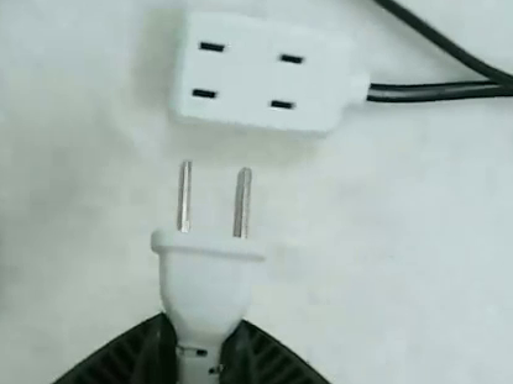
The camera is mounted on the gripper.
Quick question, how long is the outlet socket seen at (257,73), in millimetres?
55 millimetres.
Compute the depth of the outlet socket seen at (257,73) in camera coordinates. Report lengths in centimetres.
15.0 centimetres.
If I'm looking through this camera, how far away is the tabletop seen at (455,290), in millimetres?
197 millimetres.
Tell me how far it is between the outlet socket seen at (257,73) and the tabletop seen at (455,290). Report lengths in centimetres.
10.6 centimetres.
